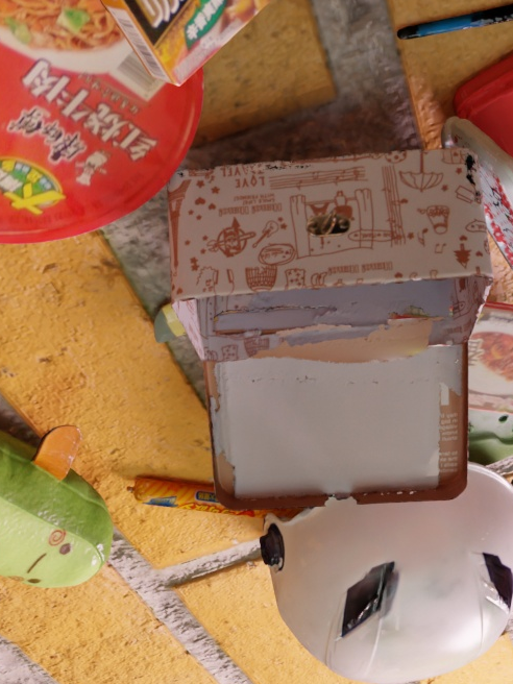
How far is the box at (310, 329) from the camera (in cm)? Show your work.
Endpoints: (319, 160), (319, 505)
Physical size ~ 21.8 cm
Apparent size = 505 - 160 = 345 px
Focal length ~ 960 px
Depth = focal length * physical size / apparent size = 960 * 21.8 / 345 = 60.7 cm
